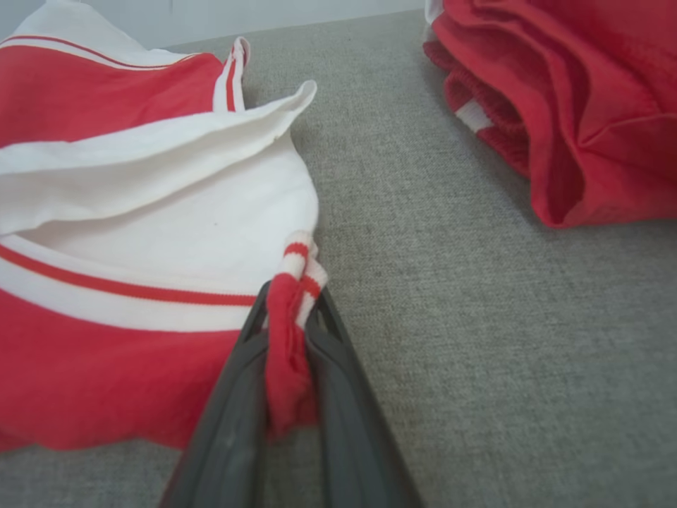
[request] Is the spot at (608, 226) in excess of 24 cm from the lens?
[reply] No.
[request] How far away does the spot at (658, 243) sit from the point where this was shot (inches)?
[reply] 4.4 in.
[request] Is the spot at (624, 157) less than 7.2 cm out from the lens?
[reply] No.
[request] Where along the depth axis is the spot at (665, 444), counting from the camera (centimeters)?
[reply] 7.8 cm.
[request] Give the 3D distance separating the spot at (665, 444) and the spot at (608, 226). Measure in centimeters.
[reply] 6.5 cm.
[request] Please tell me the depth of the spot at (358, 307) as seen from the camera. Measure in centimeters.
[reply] 9.8 cm.
